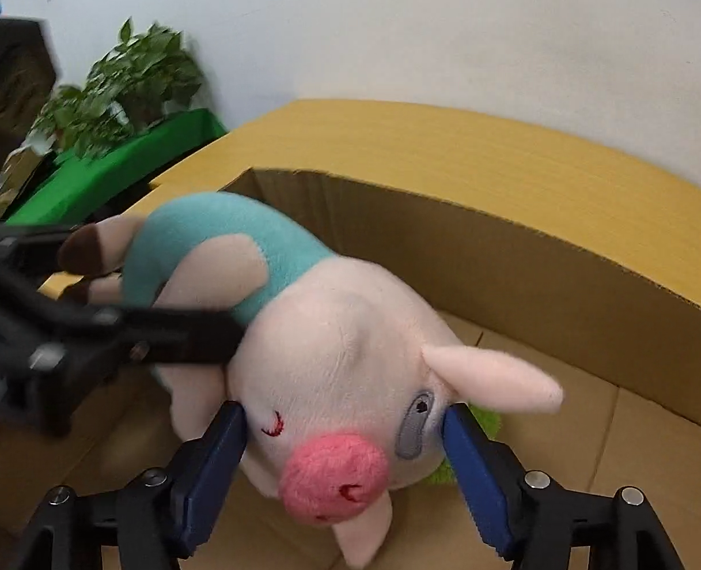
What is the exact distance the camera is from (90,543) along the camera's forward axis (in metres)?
0.048

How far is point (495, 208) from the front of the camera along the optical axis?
29.5 cm

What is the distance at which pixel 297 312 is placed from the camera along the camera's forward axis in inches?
4.01

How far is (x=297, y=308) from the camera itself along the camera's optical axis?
103mm

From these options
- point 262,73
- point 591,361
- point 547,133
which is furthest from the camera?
point 262,73

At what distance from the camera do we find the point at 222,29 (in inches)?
23.64

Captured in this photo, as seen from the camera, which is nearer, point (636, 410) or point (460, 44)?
point (636, 410)

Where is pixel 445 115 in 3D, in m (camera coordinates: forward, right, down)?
(0.481, 0.143, -0.257)

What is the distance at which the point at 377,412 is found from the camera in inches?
3.81

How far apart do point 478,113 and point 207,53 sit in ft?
2.089

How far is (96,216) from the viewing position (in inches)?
27.07

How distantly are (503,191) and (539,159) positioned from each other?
0.107 meters

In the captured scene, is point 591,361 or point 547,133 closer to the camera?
point 591,361

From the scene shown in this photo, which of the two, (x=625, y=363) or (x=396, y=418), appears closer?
(x=396, y=418)

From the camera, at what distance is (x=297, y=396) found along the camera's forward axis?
0.312 feet

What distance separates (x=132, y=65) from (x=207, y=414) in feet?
2.908

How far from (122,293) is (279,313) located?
0.066m

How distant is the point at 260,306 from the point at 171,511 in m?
0.066

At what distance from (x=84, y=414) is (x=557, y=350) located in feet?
0.889

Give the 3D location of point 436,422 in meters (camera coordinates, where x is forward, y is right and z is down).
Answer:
(0.102, 0.027, 0.042)

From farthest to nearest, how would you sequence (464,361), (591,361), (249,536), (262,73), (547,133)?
(262,73) > (547,133) > (591,361) > (249,536) > (464,361)

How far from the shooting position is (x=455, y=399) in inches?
4.12

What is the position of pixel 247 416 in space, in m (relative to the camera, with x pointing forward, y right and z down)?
(0.102, -0.032, 0.041)
